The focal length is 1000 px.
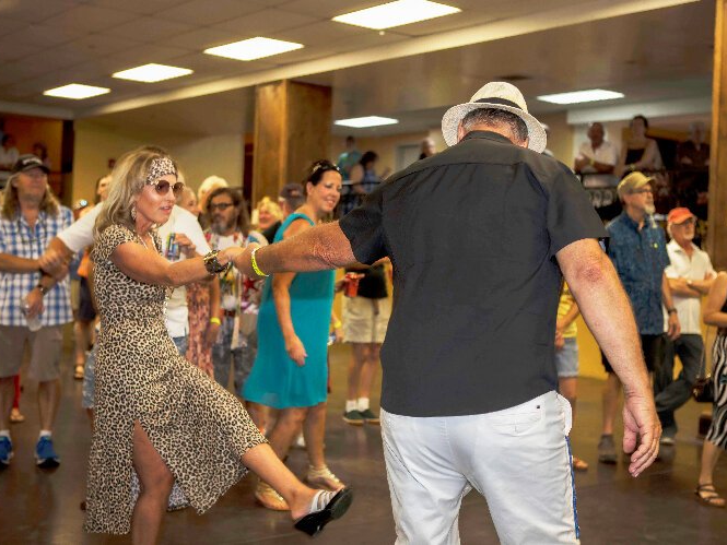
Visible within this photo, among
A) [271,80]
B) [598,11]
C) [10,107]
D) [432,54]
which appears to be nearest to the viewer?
[598,11]

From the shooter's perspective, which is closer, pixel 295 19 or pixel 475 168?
pixel 475 168

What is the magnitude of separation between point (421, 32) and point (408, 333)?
8117 millimetres

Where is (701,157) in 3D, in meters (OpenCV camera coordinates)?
(4.44, -1.51, 13.11)

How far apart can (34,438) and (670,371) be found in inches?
161

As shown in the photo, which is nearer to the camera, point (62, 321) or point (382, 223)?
point (382, 223)

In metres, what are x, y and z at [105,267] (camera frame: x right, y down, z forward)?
(-0.86, -0.02, 3.35)

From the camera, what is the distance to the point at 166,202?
3454 mm

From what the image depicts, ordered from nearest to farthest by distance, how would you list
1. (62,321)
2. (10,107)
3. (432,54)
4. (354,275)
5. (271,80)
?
(62,321) < (354,275) < (432,54) < (271,80) < (10,107)

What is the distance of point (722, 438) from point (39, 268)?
351cm

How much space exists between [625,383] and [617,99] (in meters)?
13.0

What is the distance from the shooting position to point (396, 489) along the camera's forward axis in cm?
239

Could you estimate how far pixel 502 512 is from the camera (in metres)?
2.25

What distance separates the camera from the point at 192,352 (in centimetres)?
553

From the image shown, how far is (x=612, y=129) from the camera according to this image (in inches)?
624

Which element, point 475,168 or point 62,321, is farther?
point 62,321

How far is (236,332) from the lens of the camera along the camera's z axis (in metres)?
6.30

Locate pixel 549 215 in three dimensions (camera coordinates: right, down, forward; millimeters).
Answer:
(413, -126, 2219)

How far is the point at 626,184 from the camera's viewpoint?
6.20 metres

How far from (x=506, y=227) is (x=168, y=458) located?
1555mm

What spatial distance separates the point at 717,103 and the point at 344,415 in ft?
11.3

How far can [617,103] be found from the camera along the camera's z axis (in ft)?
48.7

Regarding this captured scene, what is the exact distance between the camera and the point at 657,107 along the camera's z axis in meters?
14.8
